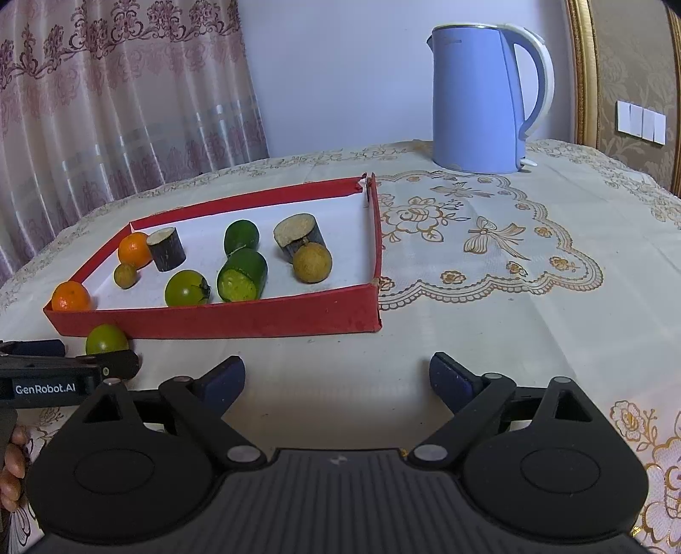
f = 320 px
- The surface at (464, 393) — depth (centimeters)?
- Roughly 9.9 centimeters.
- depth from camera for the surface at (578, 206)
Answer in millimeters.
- Roughly 287 millimeters.
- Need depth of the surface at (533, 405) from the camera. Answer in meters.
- Roughly 0.080 meters.
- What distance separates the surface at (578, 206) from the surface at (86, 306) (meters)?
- Roughly 0.536 meters.
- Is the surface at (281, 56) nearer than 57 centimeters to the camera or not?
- No.
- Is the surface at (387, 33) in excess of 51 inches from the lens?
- No.
